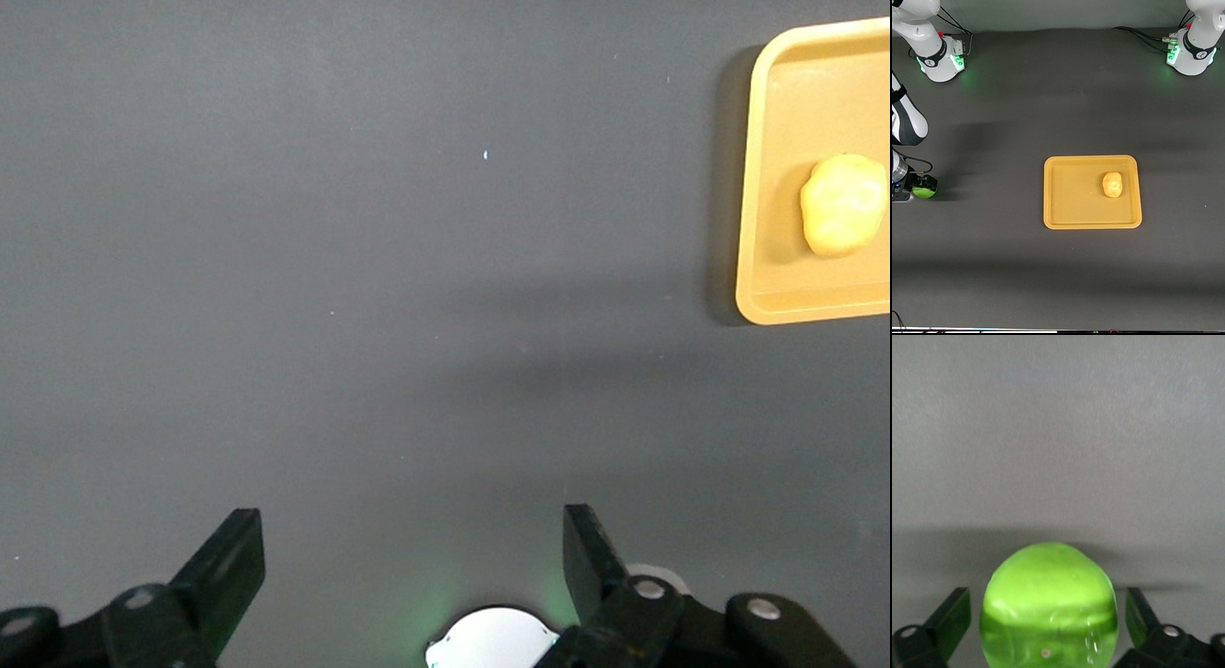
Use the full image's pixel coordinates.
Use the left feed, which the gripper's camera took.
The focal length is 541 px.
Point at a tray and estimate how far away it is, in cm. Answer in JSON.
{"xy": [779, 298], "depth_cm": 54.9}
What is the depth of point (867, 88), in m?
0.490
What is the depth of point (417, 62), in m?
0.484
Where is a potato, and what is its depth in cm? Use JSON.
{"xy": [844, 204], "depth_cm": 47.8}
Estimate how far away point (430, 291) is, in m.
0.556
